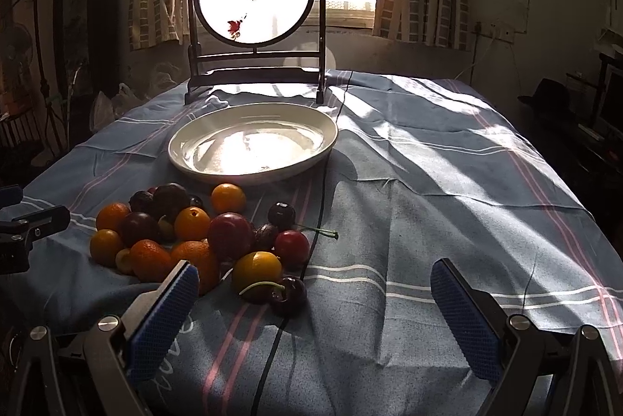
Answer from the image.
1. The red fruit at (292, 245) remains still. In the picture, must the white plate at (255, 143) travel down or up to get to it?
down
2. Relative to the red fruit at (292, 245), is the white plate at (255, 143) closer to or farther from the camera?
farther
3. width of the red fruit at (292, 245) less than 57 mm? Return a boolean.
true
